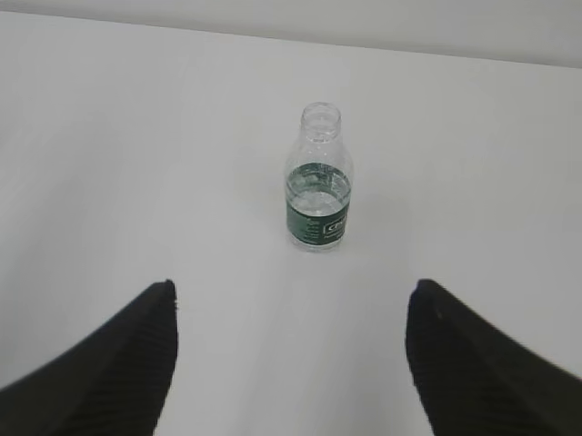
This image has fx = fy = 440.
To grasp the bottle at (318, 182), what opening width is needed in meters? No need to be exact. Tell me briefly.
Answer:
Around 0.06 m, I'd say.
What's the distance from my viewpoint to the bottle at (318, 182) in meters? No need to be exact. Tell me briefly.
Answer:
Somewhere near 0.37 m.
